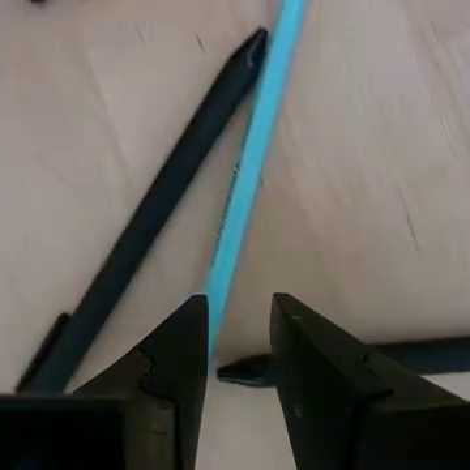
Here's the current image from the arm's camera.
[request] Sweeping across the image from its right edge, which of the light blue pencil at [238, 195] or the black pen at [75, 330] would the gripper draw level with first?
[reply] the light blue pencil
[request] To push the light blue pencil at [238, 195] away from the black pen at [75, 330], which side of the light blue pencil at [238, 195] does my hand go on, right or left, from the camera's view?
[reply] left
